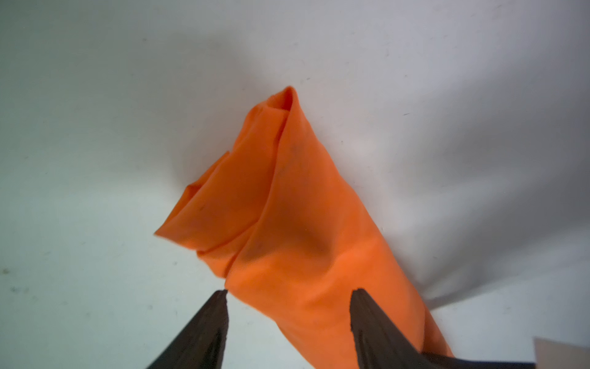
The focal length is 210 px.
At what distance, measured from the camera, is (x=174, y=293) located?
0.545 ft

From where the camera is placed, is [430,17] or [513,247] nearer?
[430,17]

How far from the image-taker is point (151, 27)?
11.3cm

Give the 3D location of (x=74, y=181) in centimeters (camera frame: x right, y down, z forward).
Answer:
(-13.9, -0.1, 13.1)

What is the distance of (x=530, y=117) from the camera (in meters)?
0.15

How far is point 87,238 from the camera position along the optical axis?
0.14 meters

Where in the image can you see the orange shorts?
(288,208)

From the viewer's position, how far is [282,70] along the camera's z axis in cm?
12.4

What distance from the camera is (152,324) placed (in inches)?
6.81

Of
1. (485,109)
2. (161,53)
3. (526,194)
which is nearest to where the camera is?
(161,53)

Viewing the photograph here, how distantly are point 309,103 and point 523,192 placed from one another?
0.19 meters

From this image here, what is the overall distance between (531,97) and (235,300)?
267 millimetres

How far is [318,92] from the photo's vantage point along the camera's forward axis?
0.13 meters

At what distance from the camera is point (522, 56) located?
138 mm

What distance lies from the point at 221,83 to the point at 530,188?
0.25 meters

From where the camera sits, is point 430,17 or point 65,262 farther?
point 65,262

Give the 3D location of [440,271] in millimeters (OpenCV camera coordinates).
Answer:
(135, 77, 188)

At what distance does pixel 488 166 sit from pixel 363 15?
142 millimetres
